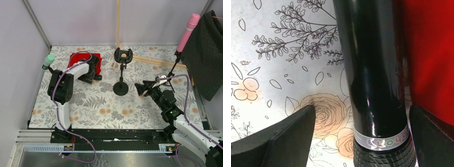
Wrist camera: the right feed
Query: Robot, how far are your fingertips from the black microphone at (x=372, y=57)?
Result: 5.4 cm
